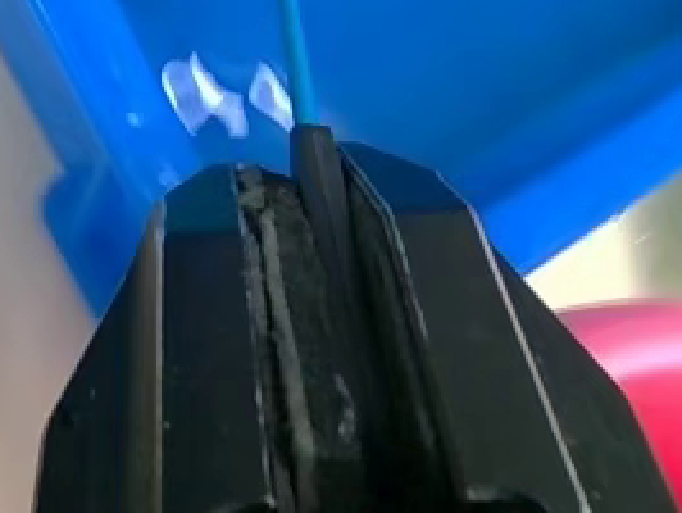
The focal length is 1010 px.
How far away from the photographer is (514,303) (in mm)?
69

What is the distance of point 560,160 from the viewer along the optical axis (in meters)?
0.15

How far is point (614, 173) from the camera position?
0.15 metres

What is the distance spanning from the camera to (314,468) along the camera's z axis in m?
0.06

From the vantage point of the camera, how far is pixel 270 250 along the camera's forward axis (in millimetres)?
76

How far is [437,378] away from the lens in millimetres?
63

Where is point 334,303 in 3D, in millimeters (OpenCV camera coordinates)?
(-1, 3, 72)

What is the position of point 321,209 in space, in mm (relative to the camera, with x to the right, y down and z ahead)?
(-2, -4, 79)

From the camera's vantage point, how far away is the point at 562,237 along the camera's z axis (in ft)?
0.47

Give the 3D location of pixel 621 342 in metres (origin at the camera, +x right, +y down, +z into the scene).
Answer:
(0.035, 0.010, 0.132)

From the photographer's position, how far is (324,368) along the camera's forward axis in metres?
0.07

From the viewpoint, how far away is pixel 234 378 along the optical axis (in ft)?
0.21

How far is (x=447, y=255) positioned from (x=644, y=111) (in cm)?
9.3
